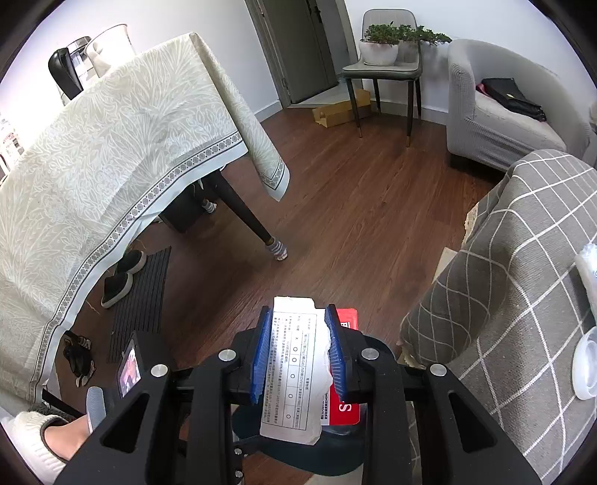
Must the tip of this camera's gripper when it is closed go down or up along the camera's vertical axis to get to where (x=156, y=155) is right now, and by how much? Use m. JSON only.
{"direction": "up", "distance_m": 0.204}

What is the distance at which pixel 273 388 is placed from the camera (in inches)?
3.71

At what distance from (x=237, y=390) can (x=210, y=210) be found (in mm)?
1127

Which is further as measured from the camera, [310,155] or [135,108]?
[310,155]

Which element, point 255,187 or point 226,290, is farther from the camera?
point 255,187

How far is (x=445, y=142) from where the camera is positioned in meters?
1.011

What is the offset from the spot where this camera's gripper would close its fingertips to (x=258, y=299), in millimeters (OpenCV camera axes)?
(-130, 118, 598)

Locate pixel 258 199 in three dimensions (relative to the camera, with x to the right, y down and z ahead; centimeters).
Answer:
(-18.6, -24.8, 106.0)

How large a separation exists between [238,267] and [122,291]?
66.7cm

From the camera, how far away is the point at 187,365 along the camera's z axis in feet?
2.084

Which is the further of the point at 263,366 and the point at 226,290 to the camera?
the point at 226,290

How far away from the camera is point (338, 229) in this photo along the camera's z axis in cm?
81.9

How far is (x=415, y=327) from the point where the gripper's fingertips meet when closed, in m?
0.222

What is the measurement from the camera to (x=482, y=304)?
0.133m

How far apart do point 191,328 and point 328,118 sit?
1.442 metres

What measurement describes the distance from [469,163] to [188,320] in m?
1.454

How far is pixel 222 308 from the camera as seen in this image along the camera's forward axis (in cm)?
74.0

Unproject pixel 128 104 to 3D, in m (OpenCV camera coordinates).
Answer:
(-0.272, -0.237, 0.234)

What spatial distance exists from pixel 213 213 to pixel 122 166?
0.824m

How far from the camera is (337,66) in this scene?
6.663 feet

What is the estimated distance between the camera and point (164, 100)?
0.275 metres

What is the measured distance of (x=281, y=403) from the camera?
91mm

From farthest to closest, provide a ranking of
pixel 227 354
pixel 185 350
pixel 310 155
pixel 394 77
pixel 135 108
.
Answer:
pixel 310 155 > pixel 394 77 > pixel 185 350 > pixel 135 108 > pixel 227 354

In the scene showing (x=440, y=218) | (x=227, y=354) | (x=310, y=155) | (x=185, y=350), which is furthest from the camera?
(x=310, y=155)

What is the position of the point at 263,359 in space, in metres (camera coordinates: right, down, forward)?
(-0.014, 0.045, 0.088)

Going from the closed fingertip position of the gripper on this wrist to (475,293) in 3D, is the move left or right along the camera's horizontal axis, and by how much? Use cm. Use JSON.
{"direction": "right", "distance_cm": 14.3}

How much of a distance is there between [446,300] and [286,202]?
2.820 ft
